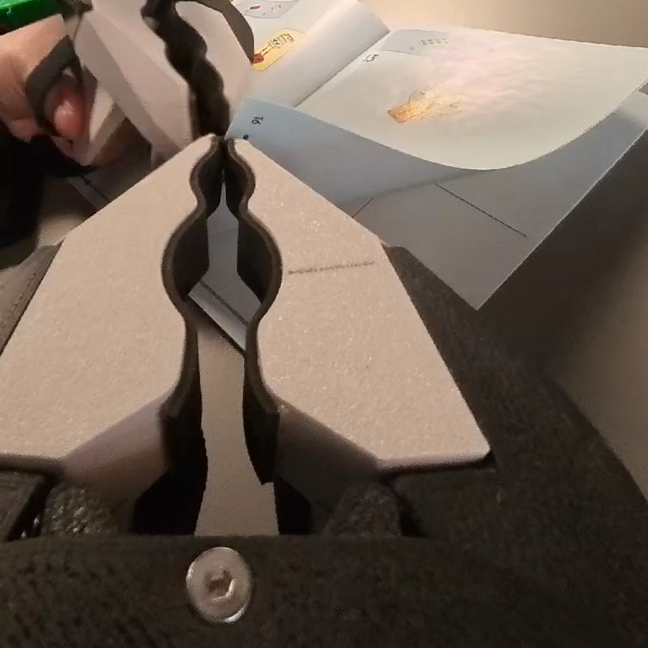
Input: For this image, determine the depth of pixel <625, 494>.
Output: 0.073 m
Input: Who is nearer to the camera, pixel <627, 439> or pixel <450, 422>?
Output: pixel <450, 422>
Input: Range to pixel <22, 305>?
Output: 0.080 m
Input: So which is further, pixel <527, 249> or pixel <429, 53>?
Output: pixel <429, 53>
Input: distance camera pixel <235, 395>
Output: 0.186 m
